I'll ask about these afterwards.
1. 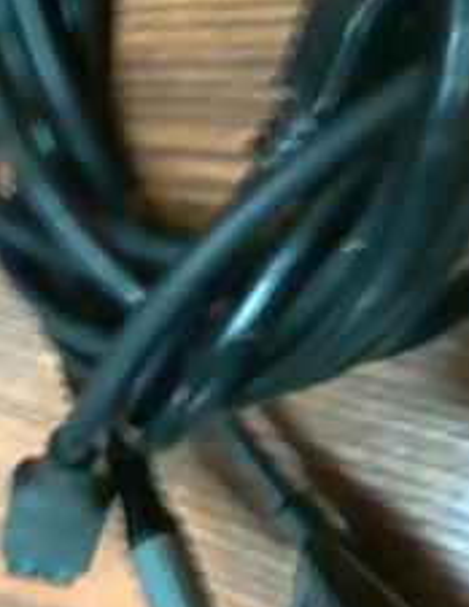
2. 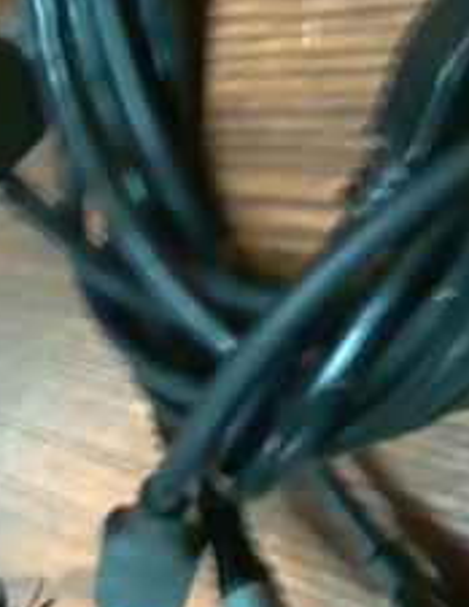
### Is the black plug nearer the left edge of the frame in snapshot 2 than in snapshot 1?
no

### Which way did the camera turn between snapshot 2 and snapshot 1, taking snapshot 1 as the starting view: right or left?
left

